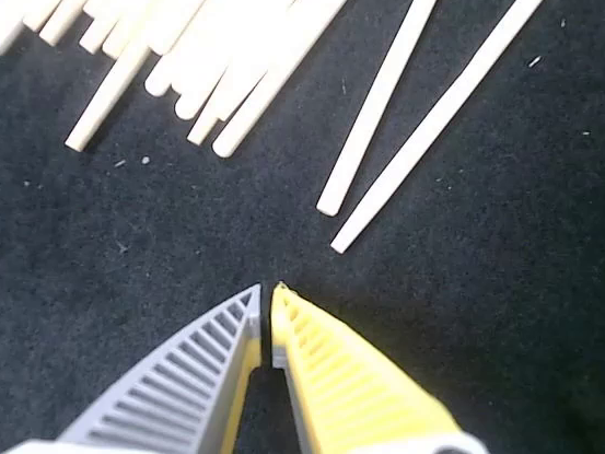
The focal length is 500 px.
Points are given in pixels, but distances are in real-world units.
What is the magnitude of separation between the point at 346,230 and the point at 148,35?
79 mm

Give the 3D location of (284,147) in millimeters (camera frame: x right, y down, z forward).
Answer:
(-5, -22, 138)

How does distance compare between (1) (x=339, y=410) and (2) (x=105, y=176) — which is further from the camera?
(2) (x=105, y=176)

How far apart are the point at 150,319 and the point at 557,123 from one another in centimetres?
12.3

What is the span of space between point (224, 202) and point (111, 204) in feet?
0.103

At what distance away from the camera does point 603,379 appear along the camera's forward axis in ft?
0.427

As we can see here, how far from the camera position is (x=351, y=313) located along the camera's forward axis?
5.21 inches

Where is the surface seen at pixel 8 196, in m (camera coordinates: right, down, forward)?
(-0.082, -0.009, 0.137)

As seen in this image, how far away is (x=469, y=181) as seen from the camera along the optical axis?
137 millimetres

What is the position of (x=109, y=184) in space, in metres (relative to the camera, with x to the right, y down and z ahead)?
(-0.053, -0.012, 0.137)

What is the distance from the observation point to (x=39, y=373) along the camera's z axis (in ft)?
0.430

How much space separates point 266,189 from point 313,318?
40mm

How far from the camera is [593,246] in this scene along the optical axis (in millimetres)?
134

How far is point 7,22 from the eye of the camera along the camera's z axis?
0.142m

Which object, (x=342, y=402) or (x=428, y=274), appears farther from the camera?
(x=428, y=274)

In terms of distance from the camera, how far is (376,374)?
98 mm

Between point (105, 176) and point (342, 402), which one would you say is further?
point (105, 176)

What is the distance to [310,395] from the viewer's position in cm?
9.6

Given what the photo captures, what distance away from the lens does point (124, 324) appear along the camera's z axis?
13.2cm

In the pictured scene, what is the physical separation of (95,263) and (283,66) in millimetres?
75
